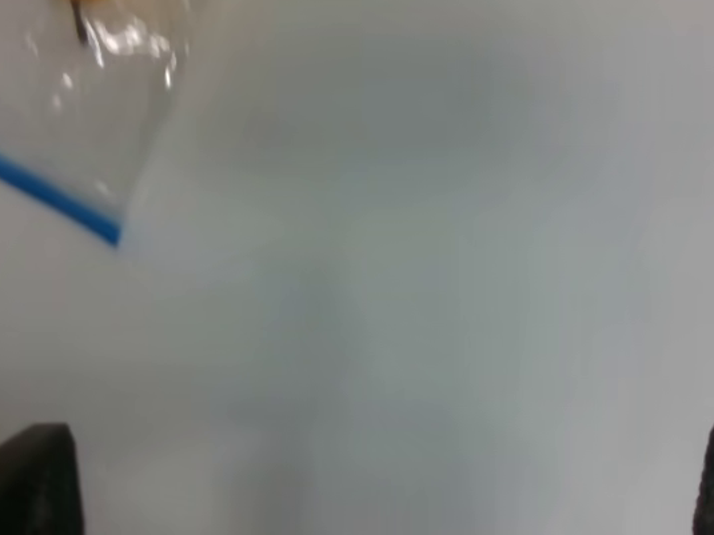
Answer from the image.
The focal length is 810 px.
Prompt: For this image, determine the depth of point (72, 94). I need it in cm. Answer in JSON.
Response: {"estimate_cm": 37.6}

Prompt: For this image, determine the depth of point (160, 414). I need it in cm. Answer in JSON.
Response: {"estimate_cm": 33.5}

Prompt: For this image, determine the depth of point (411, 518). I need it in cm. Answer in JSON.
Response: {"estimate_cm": 32.2}

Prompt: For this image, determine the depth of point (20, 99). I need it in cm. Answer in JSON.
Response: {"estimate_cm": 37.5}

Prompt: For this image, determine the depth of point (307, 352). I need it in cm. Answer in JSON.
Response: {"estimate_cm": 34.0}

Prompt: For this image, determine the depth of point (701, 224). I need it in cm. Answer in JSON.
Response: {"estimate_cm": 35.1}

